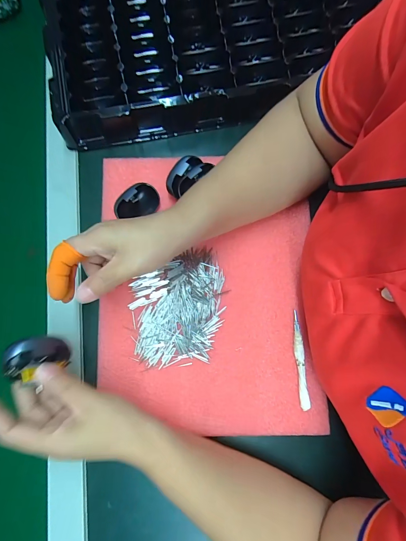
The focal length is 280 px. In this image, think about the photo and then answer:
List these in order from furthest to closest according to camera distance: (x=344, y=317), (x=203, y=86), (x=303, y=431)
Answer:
(x=203, y=86) > (x=303, y=431) > (x=344, y=317)

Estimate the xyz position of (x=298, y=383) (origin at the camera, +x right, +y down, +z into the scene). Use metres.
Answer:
(0.109, 0.130, 0.299)

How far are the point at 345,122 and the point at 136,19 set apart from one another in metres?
0.372

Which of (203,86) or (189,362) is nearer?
(189,362)

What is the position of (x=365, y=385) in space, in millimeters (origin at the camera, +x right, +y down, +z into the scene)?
(124, 88, 201)

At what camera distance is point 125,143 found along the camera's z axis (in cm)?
39.7

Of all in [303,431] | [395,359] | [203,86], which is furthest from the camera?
[203,86]

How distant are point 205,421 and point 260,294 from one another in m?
0.159

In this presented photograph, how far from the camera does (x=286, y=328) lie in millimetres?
320

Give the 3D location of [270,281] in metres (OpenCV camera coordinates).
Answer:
(0.082, 0.016, 0.335)

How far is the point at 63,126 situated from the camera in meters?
0.363

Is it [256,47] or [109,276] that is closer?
[109,276]

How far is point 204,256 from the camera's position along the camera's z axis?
1.143ft

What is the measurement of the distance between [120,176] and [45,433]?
0.302 metres

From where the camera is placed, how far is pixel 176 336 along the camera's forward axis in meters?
0.316

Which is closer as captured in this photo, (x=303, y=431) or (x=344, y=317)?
(x=344, y=317)

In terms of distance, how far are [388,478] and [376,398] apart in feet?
0.223

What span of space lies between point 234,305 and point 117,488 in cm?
24.9

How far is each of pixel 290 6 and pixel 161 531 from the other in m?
0.675

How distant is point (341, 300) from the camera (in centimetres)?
23.1

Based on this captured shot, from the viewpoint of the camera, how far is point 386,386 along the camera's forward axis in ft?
0.622

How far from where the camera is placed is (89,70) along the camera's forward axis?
1.360ft

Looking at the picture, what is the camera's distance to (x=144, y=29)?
17.60 inches
